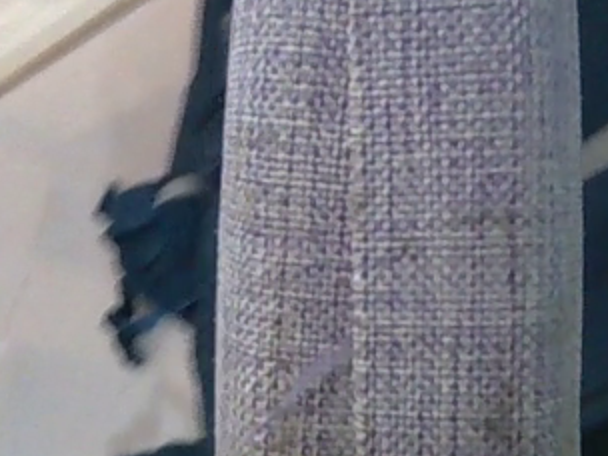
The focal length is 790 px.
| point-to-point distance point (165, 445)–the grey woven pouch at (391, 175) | 409 mm |
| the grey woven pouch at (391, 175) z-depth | 61 mm |
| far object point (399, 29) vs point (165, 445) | point (165, 445) |
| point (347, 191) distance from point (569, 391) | 24 mm |
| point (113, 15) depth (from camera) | 731 mm |
